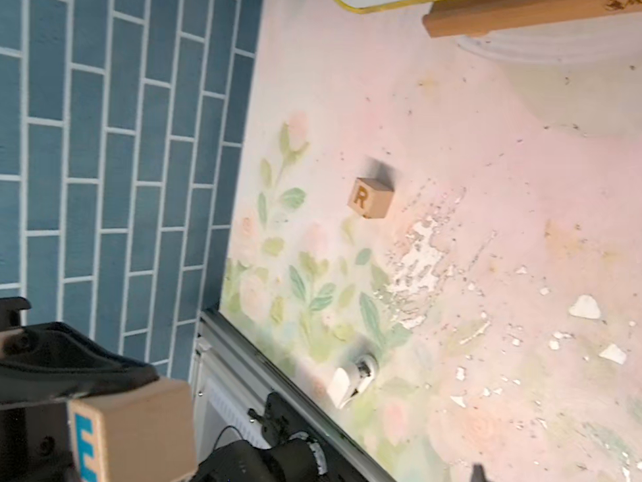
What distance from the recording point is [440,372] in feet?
1.381

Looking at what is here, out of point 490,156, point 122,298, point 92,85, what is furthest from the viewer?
point 122,298

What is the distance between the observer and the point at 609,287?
0.315 meters

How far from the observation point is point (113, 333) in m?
0.647

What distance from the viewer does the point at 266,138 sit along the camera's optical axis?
0.606 metres

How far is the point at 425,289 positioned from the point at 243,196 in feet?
1.049

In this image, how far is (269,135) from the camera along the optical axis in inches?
23.63

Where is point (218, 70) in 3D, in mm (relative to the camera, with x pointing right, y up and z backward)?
(-139, 217, -620)

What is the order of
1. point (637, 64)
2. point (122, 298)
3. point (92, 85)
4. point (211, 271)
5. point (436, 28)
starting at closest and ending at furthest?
point (637, 64) < point (436, 28) < point (92, 85) < point (122, 298) < point (211, 271)

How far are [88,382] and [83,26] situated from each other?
1.598ft

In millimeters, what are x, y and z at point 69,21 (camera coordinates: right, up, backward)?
(-270, 220, -496)

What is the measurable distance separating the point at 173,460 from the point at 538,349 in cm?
31.3

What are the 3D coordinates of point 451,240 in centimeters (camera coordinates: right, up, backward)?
(12.2, 0.0, -40.8)

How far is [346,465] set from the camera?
50.0 cm

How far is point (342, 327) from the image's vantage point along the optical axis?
0.511 m

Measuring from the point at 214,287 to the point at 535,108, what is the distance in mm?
548

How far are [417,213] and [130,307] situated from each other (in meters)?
0.444

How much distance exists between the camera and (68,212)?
1.833ft

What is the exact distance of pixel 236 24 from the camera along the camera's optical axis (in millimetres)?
616

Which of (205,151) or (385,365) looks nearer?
(385,365)

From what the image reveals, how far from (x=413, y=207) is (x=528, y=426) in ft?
0.678

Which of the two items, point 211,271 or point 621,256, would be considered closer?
point 621,256

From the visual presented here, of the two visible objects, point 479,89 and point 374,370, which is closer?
point 479,89
